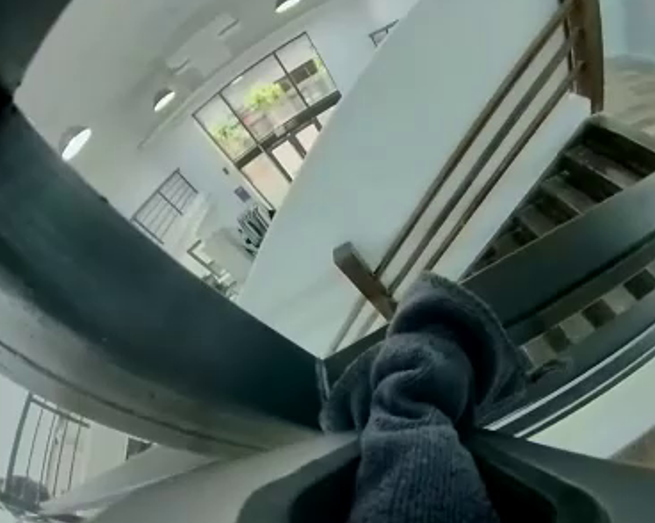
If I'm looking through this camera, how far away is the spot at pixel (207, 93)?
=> ~608 centimetres.
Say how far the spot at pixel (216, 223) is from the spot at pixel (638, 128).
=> ~858 centimetres.
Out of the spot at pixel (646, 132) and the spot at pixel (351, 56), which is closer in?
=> The spot at pixel (646, 132).
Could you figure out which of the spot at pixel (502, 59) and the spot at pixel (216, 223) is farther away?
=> The spot at pixel (216, 223).
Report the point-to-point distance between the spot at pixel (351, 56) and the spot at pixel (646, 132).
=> ~623 centimetres.
